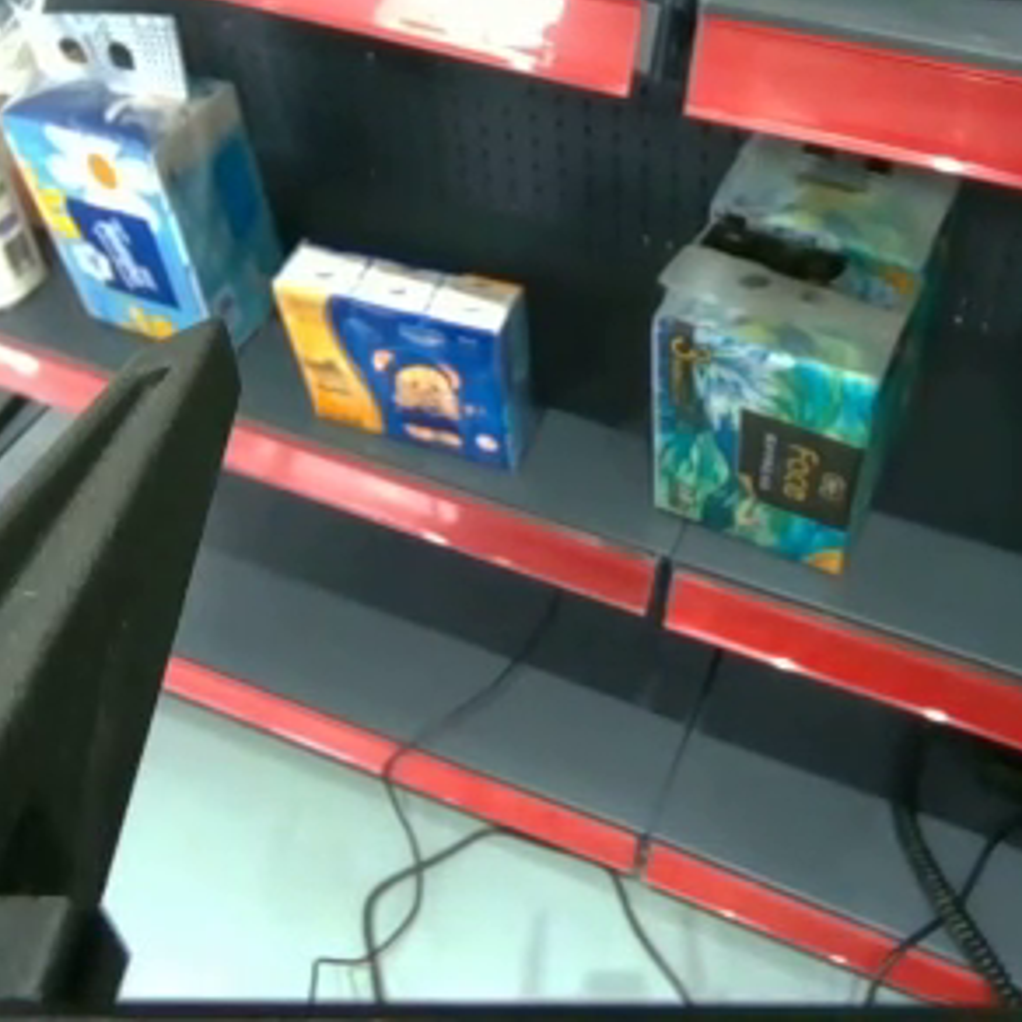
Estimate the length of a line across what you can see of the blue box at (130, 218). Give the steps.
Real size ~ 14.9 cm
Edge pixels: (54, 241), (255, 182)
Apparent size = sqrt((255 - 54)**2 + (241 - 182)**2) = 209 px
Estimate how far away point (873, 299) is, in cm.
63.3
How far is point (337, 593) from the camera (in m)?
1.09
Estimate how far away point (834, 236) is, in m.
0.66
